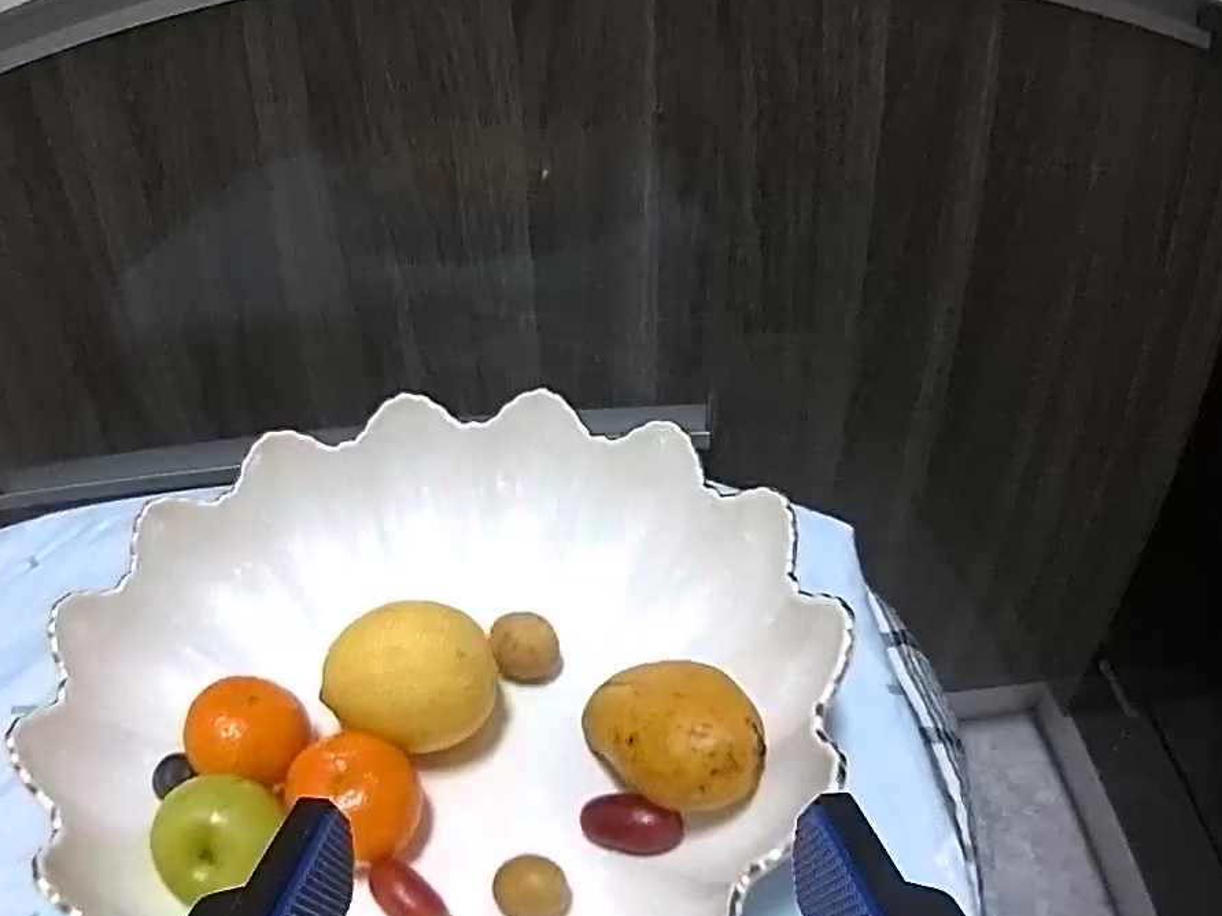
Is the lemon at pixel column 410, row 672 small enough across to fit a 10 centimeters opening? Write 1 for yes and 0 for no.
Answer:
1
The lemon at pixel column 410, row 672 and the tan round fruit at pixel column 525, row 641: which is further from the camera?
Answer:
The tan round fruit.
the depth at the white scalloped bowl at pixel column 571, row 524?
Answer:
36.0 centimeters.
